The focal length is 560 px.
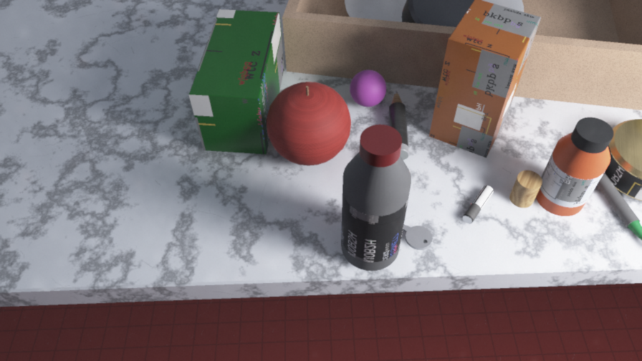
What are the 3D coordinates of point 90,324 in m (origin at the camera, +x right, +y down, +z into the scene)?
(-0.533, 0.334, 1.302)

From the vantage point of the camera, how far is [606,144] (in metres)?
0.46

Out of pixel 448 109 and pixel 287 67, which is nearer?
pixel 448 109

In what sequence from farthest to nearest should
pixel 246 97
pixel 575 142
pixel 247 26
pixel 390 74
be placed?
pixel 390 74, pixel 247 26, pixel 246 97, pixel 575 142

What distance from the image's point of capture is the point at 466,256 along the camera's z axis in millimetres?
503

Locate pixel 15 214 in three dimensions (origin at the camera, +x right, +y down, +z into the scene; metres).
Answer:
(-0.293, 0.033, 0.539)

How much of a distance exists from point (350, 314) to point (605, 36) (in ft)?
2.75

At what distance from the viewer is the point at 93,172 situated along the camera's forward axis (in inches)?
22.43

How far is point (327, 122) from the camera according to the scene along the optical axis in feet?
1.70

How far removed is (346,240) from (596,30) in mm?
454

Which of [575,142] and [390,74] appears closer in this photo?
[575,142]

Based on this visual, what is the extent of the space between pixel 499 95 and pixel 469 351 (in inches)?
34.83

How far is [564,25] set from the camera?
2.314 ft

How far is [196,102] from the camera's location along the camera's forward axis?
53.2 cm

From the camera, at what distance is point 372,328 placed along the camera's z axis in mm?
1287

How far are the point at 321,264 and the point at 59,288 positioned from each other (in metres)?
0.23

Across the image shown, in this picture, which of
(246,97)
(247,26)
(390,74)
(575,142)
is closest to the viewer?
(575,142)

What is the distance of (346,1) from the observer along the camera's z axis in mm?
717

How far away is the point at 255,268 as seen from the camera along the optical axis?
498 mm

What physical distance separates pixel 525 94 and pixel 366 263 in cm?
28.8

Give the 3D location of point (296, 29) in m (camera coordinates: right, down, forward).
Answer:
(-0.027, -0.165, 0.613)

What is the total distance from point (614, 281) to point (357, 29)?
0.35m

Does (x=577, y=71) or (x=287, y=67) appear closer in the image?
(x=577, y=71)
